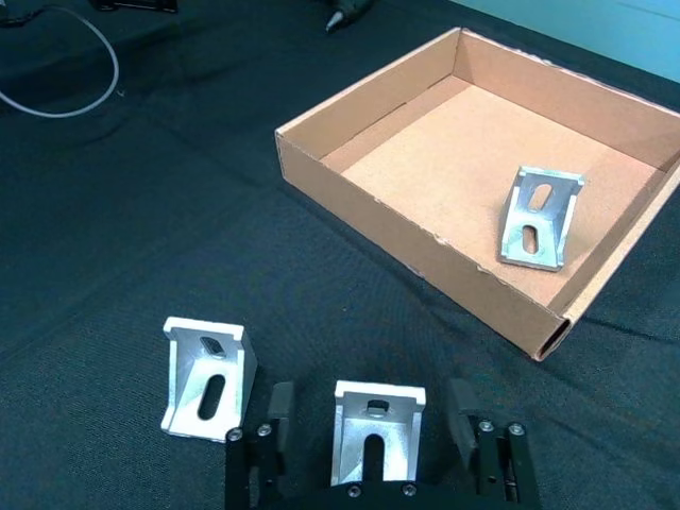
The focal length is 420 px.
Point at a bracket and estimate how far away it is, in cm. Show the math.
Pixel: (210, 353)
Edge pixels: (169, 375), (251, 386)
Size in the image = √((251 − 169)² + (386 − 375)²) = 83 px
True size ≈ 3.7 cm
Distance from the camera = focal length × true size / size in the image = 420 × 3.7 / 83 = 18.7 cm
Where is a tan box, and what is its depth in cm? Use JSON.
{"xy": [414, 154], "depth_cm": 30.9}
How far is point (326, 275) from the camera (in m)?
0.245
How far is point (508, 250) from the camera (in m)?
0.249
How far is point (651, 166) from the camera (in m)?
0.303
